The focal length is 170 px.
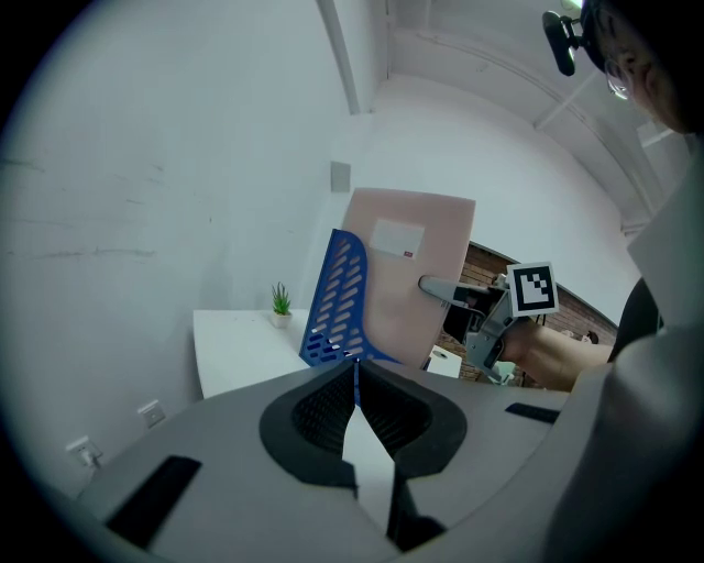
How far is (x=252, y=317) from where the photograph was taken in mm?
460

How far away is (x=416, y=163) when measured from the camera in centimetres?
108.9

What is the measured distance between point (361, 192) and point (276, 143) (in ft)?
1.78

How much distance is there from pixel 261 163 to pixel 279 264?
0.51m

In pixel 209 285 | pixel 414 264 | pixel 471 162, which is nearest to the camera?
pixel 414 264

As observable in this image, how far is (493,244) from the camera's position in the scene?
104.3 centimetres

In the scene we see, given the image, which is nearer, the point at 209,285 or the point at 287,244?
the point at 209,285

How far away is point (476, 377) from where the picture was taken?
120.9 centimetres

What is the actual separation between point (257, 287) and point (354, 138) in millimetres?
1151

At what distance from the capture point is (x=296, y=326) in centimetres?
50.6

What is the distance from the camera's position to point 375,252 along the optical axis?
0.29 m

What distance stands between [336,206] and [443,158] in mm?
948

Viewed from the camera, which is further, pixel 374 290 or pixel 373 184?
pixel 373 184

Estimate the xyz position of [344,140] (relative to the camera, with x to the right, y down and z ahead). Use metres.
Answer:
(-0.056, -0.973, 0.958)

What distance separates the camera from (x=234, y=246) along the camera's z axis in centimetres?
54.2

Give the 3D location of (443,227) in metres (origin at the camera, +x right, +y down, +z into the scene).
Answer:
(0.144, -0.083, 0.237)

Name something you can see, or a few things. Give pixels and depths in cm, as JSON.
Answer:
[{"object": "folder", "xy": [414, 275], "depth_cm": 25.6}]

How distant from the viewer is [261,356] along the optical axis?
0.32m
